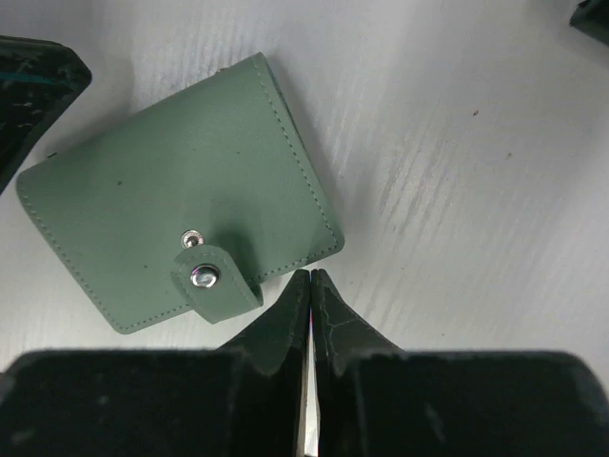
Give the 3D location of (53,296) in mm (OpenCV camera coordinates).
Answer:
(-111, 30, 184)

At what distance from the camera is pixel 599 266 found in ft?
0.53

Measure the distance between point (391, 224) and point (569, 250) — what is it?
72 millimetres

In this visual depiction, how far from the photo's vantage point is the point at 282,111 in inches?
5.40

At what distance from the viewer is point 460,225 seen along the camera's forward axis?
0.529 feet

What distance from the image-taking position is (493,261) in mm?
164

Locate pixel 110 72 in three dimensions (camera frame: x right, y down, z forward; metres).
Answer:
(-0.072, -0.058, 0.155)

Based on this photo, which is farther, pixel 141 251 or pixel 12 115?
pixel 141 251

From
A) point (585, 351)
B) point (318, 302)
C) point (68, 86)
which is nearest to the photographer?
point (318, 302)

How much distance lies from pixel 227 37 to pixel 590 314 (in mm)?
182

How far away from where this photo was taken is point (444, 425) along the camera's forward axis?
30mm

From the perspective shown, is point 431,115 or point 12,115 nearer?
point 12,115

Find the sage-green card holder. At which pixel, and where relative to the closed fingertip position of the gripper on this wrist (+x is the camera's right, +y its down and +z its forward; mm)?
(179,195), offset (-47, -29, 0)

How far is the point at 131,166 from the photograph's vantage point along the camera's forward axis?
0.482 ft

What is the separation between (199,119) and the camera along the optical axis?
0.14 meters

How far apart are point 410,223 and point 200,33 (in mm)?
106

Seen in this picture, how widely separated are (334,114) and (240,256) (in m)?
0.06

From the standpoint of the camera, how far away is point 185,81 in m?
0.15
